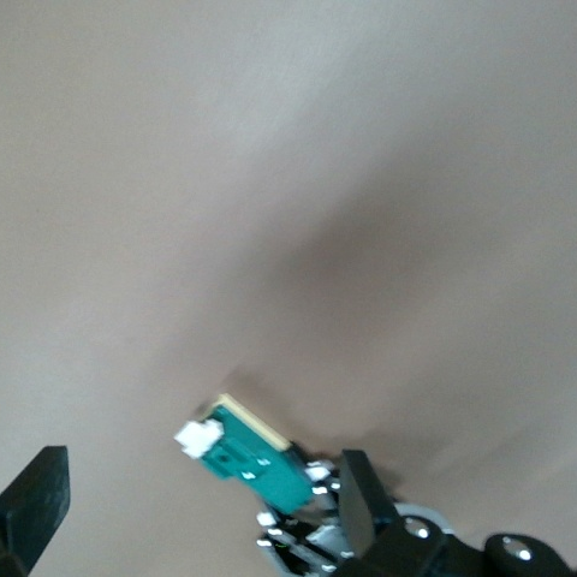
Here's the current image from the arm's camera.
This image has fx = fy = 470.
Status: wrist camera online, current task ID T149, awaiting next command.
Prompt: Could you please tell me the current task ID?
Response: Task ID T149

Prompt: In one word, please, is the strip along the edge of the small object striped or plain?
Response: Plain

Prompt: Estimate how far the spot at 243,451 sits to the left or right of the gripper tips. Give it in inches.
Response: Right 0.6 inches.

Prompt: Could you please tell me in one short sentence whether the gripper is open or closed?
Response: The gripper is open.

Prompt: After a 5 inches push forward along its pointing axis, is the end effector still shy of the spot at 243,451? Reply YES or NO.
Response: YES.

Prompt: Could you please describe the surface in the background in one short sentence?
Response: It is a smooth, beige-grey surface with soft shadows on it.

